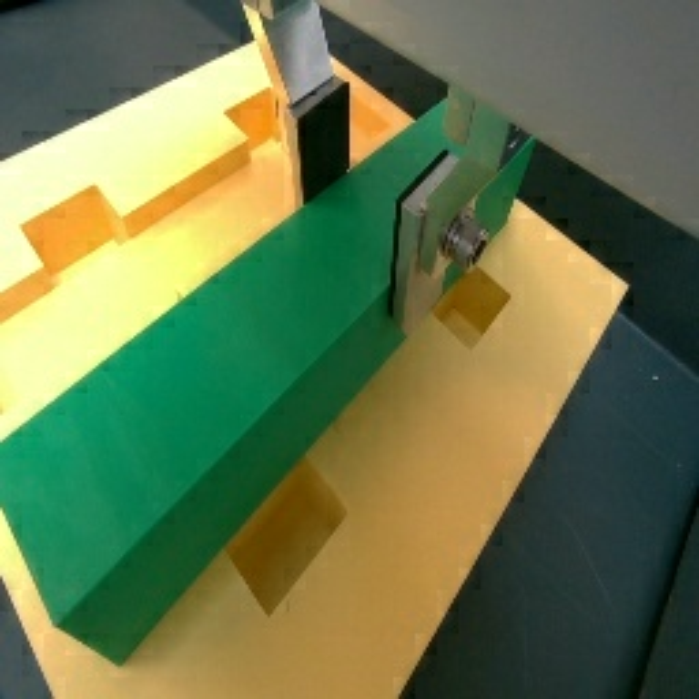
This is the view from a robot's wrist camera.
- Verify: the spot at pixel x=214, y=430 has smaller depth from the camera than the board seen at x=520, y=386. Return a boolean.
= true
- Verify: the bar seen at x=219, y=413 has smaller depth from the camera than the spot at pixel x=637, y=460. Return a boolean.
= true
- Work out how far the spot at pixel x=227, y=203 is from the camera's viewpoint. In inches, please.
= 8.1
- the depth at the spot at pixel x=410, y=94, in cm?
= 30.0
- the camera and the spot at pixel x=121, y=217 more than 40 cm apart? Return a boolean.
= false
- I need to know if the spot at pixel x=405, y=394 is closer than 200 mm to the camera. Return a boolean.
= true
